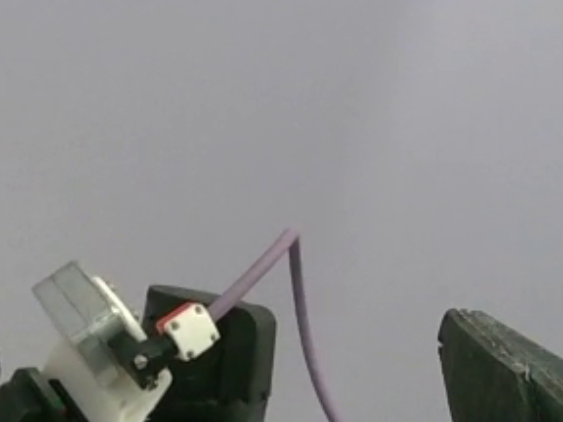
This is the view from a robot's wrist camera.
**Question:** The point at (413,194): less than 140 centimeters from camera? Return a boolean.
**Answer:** True

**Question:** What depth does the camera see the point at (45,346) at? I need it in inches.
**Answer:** ~30.5 inches

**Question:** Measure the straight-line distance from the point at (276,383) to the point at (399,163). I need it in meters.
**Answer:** ~0.227 meters

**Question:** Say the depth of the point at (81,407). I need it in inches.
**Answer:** ~13.0 inches

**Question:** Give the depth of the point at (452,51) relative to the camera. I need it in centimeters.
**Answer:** ~68.1 centimeters

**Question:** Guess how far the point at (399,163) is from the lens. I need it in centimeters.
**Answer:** ~68.5 centimeters

